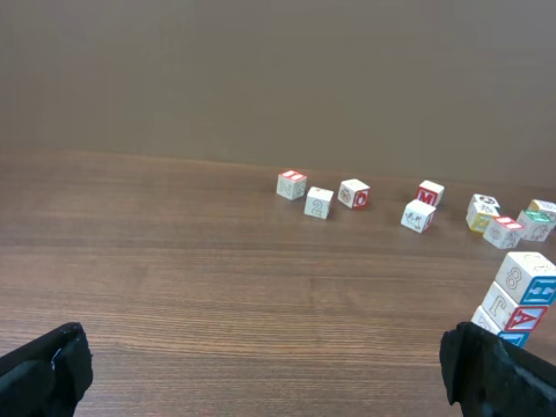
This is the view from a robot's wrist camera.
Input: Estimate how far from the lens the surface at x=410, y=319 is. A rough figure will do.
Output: 36 cm
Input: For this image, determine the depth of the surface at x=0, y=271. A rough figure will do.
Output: 35 cm
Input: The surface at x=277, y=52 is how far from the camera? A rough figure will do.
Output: 55 cm
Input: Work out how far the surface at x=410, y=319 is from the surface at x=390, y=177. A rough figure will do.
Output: 33 cm
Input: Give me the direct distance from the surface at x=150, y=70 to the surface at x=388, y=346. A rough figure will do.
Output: 49 cm
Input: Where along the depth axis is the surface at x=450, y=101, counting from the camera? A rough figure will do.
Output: 59 cm
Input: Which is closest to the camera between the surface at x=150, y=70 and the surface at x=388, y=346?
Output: the surface at x=388, y=346
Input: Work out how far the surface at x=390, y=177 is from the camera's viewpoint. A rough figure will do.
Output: 64 cm
